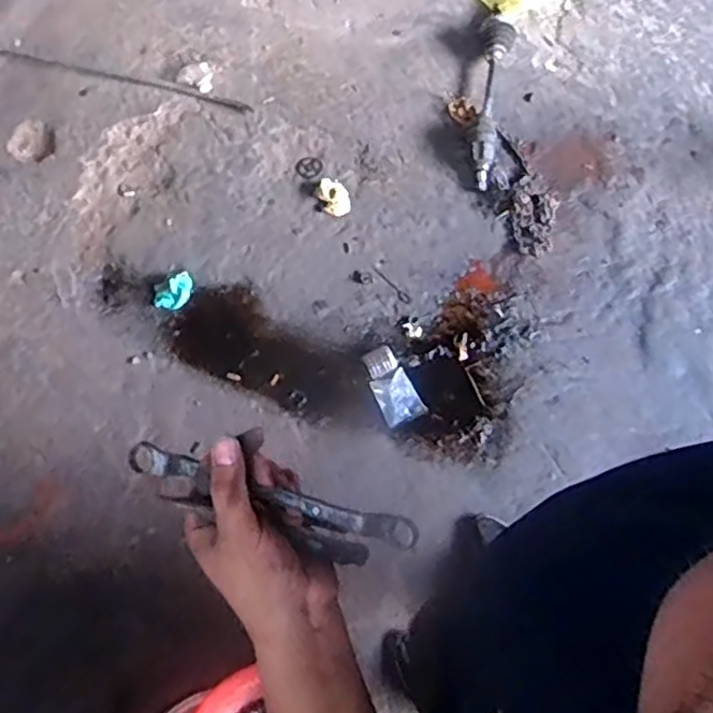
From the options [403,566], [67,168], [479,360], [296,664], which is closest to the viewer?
[296,664]

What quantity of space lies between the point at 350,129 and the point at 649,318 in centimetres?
92.1

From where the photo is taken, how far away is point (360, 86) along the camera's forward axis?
1.96 meters

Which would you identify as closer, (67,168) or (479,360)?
(479,360)

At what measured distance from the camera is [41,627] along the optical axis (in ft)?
5.14

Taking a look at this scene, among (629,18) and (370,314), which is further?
(629,18)

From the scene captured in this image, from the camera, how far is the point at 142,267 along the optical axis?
5.925 feet

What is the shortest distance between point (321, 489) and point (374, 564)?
225 mm

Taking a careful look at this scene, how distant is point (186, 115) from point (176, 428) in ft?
2.88

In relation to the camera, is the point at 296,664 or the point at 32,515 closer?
the point at 296,664

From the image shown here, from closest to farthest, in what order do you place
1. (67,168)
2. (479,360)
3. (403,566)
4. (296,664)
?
1. (296,664)
2. (403,566)
3. (479,360)
4. (67,168)

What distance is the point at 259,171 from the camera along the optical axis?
6.282ft

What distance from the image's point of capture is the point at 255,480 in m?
0.48

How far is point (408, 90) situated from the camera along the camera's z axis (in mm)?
1949

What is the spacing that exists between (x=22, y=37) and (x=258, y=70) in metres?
0.70

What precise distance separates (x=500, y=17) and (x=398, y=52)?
1.010ft

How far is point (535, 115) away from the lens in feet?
6.25

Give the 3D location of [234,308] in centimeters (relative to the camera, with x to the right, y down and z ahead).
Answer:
(-30.5, -12.0, 177.0)

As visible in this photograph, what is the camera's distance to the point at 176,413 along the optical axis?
1.69 metres

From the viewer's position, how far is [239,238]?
6.077 ft

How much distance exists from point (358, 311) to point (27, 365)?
83.2 cm

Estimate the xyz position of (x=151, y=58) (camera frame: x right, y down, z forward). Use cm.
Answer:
(-58.0, -84.4, 200.4)

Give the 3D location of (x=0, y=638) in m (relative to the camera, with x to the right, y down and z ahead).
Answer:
(-0.780, 0.618, 1.551)
